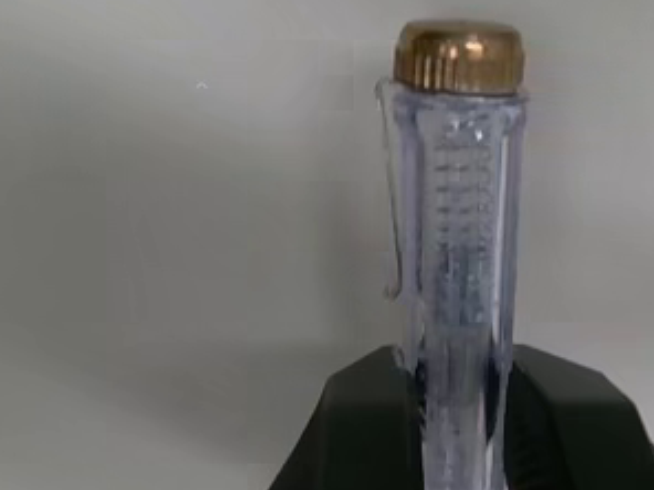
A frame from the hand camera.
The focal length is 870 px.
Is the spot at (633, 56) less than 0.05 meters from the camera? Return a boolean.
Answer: false
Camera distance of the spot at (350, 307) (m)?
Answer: 0.105
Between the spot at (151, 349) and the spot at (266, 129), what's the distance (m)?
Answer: 0.031
